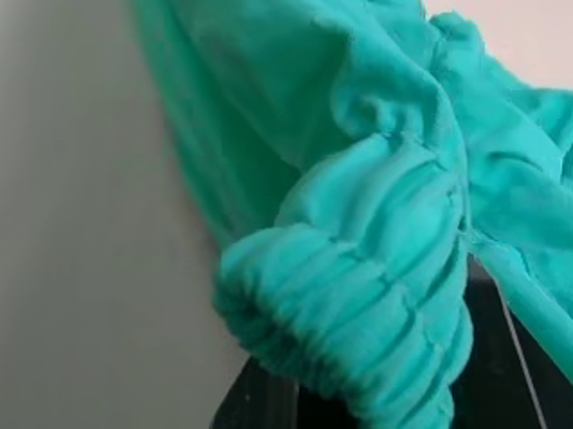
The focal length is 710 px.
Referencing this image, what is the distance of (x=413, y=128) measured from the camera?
81 millimetres

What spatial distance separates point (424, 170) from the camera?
0.212 ft

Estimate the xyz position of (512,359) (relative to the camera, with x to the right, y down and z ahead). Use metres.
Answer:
(0.021, 0.014, 0.064)

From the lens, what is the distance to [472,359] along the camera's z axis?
0.064 metres

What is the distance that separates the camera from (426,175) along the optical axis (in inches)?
2.54

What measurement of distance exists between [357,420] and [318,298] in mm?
10

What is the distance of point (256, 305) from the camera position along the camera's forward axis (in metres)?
0.057

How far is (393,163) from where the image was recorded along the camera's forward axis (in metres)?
0.065

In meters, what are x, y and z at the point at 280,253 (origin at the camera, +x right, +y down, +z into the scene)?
(0.000, 0.003, 0.057)

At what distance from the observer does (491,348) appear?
2.57 inches

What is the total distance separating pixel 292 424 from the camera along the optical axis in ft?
0.193

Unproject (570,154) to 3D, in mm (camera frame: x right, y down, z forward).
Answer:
(122, -26, 297)

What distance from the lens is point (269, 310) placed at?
0.185ft
